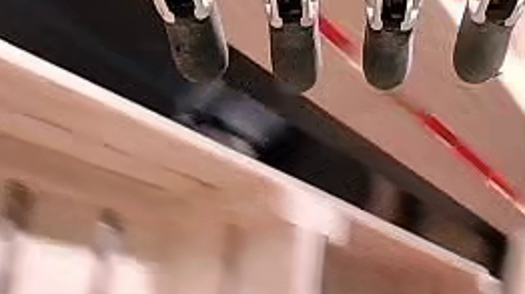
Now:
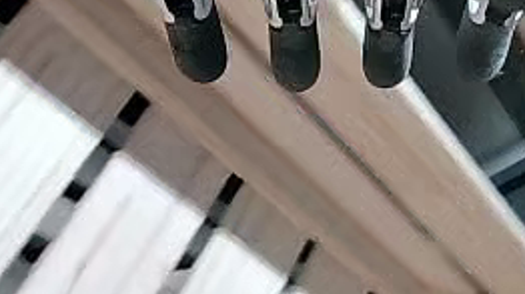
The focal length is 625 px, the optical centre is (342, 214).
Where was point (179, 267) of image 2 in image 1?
out of view
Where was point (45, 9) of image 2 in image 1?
out of view
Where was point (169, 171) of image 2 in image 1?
out of view
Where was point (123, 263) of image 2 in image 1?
out of view
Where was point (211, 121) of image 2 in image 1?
out of view
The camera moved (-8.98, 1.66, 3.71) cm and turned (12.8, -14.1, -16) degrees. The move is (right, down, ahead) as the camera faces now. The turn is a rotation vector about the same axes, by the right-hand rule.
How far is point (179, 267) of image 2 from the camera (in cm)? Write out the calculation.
Same point in image 1: out of view, so can't triangulate
Depth by eye: about 38.0 cm
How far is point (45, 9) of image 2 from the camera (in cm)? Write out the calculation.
Same point in image 1: out of view, so can't triangulate
Depth by eye: about 31.9 cm
